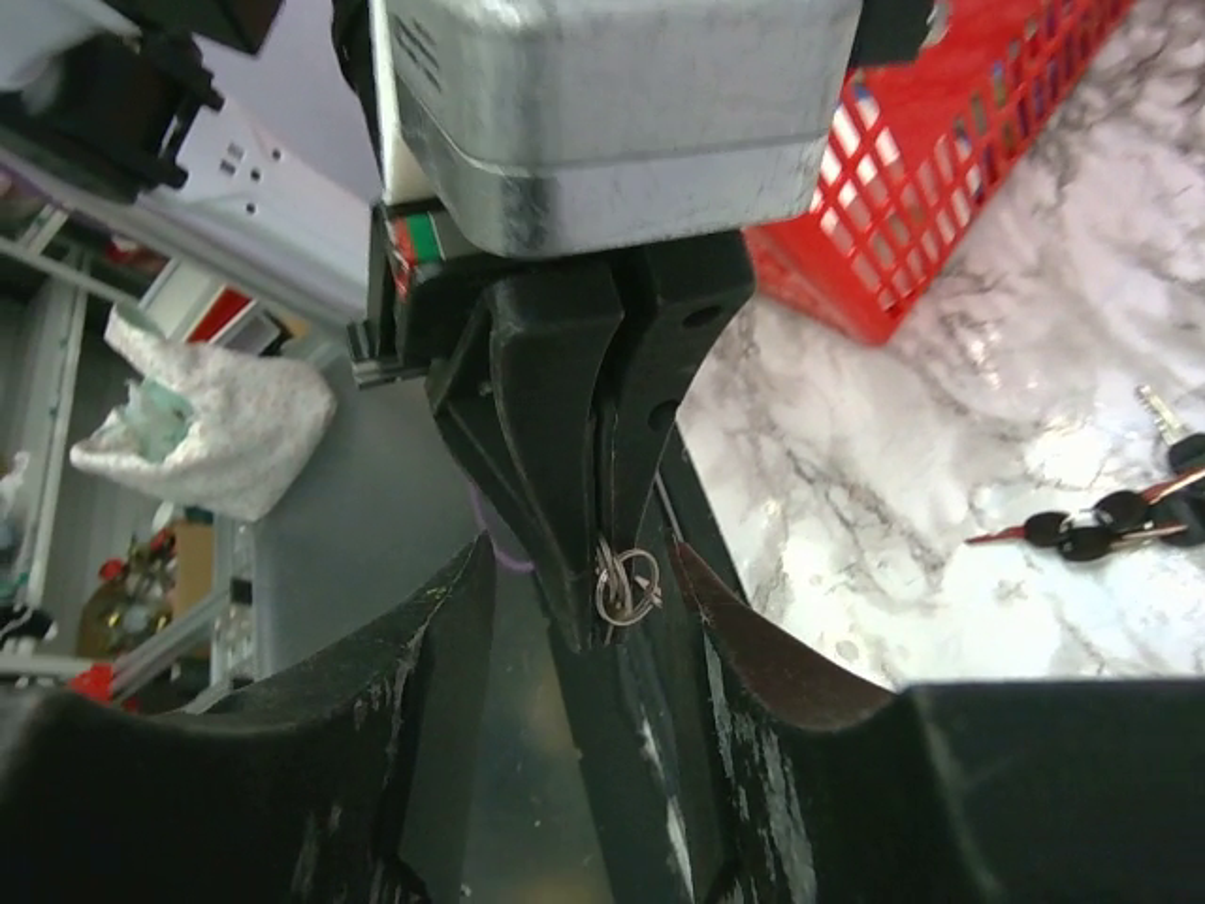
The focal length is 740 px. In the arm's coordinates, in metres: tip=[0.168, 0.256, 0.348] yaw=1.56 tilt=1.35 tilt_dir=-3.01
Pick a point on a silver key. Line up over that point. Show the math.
Silver key: pixel (1173, 428)
Spot straight below the gripper: (938, 704)
Error right in the image: about 0.142 m
Error up in the image: about 0.126 m
Image right, in the arm's axes = (cos(yaw), sin(yaw)) = (cos(1.56), sin(1.56)) = (0.011, 1.000)
Image up, in the arm's axes = (-sin(yaw), cos(yaw)) = (-1.000, 0.011)
Move = error right * image right + error up * image up = 0.142 * (0.011, 1.000) + 0.126 * (-1.000, 0.011) = (-0.124, 0.143) m
Target = tip + move = (0.168, 0.256) + (-0.124, 0.143) = (0.044, 0.399) m
Length of the move = sqrt((-0.124)^2 + 0.143^2) = 0.189 m
Lined up before the move (within 0.02 m)? 0.189 >= 0.02, so no
